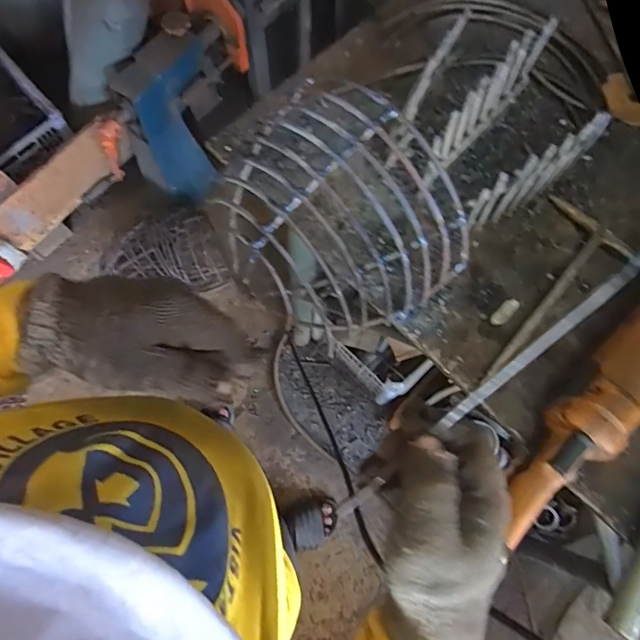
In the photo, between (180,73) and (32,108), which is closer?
(180,73)

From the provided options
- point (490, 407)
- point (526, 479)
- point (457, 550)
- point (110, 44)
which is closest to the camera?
point (457, 550)

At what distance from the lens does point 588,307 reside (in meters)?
0.241

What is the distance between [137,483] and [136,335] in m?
0.091

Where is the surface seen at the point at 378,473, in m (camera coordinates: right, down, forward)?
(0.037, 0.096, 0.288)

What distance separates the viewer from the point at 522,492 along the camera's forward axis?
37.0cm

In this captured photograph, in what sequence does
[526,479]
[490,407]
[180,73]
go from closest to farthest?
[526,479] < [490,407] < [180,73]

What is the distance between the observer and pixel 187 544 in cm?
26.3

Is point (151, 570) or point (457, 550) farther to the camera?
point (457, 550)

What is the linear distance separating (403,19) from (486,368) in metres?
0.412

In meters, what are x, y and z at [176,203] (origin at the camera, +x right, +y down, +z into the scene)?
(-0.427, -0.346, 1.366)

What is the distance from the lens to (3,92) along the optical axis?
137.1cm

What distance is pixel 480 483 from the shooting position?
0.864 ft

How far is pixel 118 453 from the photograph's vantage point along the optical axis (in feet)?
0.920

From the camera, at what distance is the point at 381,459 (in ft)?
0.950

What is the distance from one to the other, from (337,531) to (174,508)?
1042mm

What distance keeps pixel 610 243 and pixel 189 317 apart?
0.427 m

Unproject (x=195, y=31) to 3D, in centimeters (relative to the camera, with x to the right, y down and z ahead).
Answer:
(-30.9, -71.8, 114.3)

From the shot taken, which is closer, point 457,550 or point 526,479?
point 457,550

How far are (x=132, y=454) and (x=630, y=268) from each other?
30.1 cm

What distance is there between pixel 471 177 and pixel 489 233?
0.220ft

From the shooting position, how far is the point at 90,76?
3.754ft

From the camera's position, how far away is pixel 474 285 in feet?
1.523
